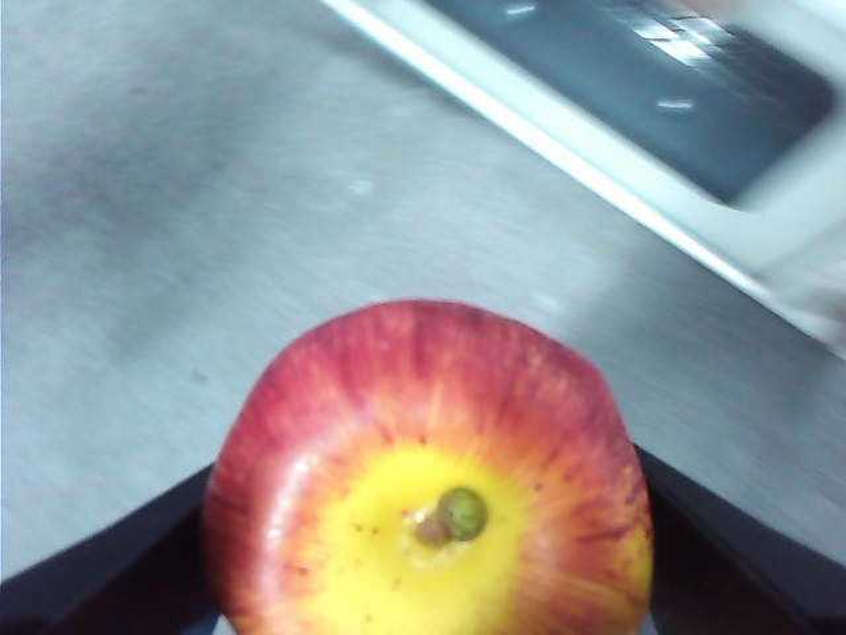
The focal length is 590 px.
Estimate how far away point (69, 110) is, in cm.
35.3
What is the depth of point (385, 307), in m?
0.09
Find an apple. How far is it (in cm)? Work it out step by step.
Pixel: (430, 498)
Opposite edges: (214, 467), (640, 467)
Size in pixels = 640 - 214 = 426 px
Actual size: about 6.1 cm
Distance from the camera = focal length * actual size / size in pixels = 590 * 6.1 / 426 = 8.4 cm
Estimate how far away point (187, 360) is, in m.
0.32
